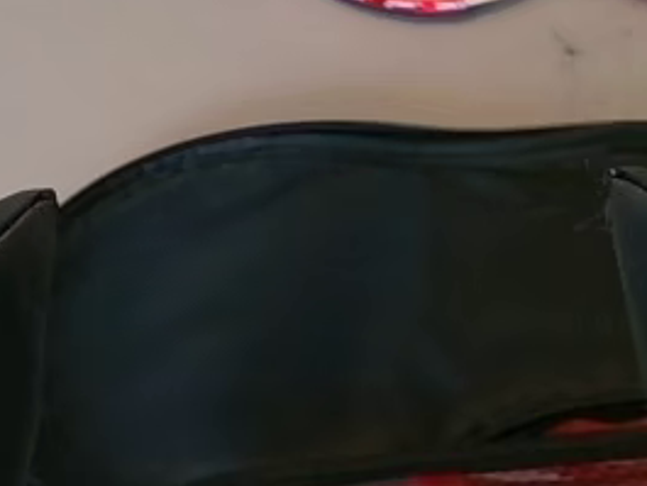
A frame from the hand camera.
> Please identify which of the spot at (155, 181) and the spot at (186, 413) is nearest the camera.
the spot at (186, 413)
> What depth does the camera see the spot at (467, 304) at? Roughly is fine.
around 0.29 m
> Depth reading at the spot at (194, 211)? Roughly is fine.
around 0.34 m
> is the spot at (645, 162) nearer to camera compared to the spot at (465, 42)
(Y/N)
Y
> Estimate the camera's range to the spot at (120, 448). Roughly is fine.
around 0.29 m
